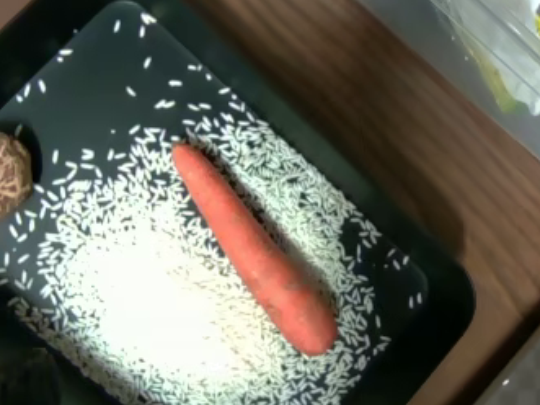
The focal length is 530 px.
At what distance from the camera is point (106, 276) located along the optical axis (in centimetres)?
29.5

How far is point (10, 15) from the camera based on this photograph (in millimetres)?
288

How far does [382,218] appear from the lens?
12.01 inches

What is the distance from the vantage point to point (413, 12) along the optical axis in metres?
0.275

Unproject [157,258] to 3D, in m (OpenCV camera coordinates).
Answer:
(-0.061, 0.031, 0.298)

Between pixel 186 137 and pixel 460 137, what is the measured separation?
0.167m

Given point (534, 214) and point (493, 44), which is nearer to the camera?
point (493, 44)

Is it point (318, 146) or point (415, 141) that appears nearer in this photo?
point (318, 146)

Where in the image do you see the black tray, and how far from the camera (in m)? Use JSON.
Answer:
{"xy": [429, 306], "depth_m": 0.317}

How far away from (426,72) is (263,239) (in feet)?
0.477

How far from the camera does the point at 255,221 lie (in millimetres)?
289

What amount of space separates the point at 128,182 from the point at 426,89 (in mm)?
185

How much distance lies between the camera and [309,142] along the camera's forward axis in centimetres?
29.6

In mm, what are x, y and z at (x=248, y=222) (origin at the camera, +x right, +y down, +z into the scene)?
(-11, 11, 284)

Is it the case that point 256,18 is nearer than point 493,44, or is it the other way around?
point 493,44

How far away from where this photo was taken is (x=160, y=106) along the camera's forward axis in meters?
0.297

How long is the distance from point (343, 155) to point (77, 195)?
14.5 cm

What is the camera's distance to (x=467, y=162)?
1.059 ft
